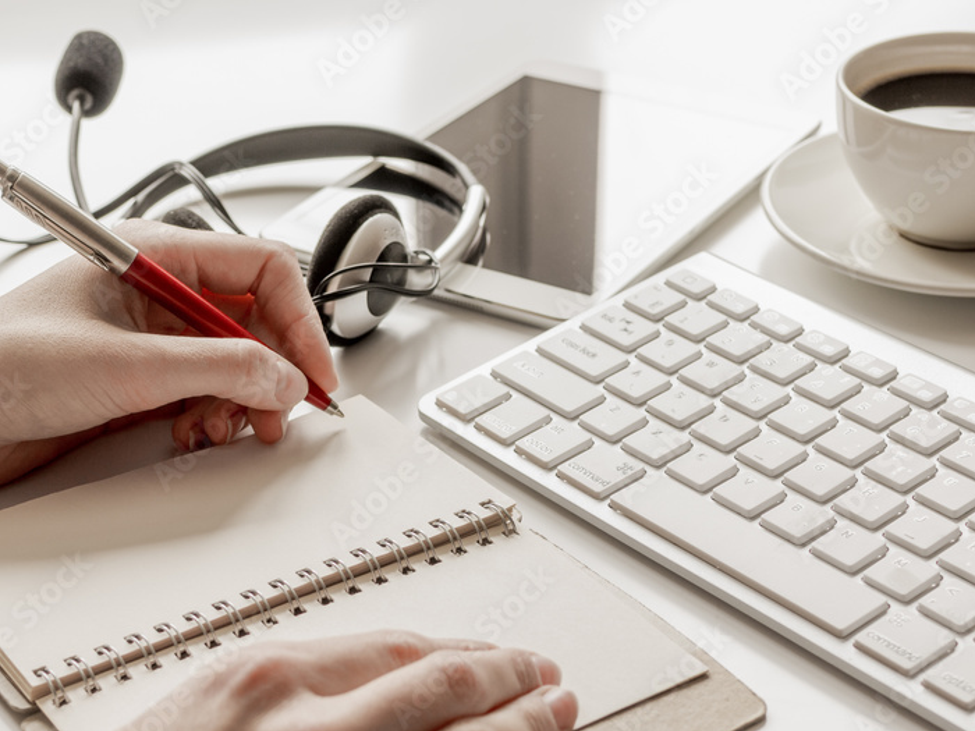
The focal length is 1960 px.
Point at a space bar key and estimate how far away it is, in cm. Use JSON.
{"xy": [751, 556], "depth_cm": 56.2}
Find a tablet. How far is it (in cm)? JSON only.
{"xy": [577, 187], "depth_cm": 75.2}
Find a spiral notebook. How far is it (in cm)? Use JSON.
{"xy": [297, 579], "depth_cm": 55.7}
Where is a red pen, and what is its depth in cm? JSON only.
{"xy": [120, 258], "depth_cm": 60.1}
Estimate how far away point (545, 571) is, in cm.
56.6
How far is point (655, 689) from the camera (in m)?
0.530
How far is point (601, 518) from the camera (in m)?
0.582
